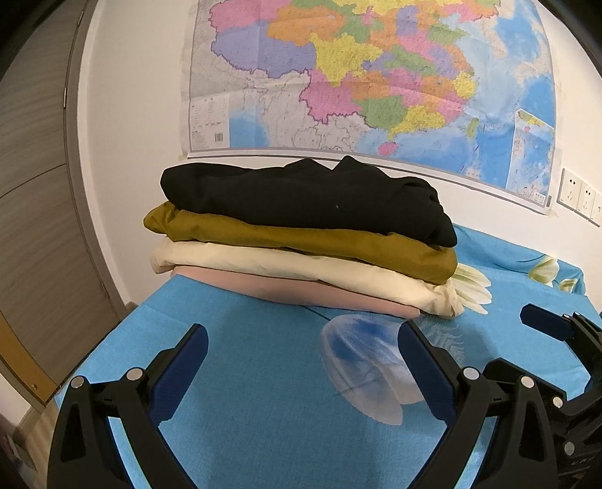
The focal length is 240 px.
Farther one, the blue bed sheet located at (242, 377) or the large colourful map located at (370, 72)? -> the large colourful map
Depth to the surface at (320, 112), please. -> 41.3 cm
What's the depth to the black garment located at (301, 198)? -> 24.8 cm
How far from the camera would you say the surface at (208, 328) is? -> 22.9 cm
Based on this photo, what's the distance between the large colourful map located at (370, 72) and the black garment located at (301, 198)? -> 32.0 cm
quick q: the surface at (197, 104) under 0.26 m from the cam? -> no
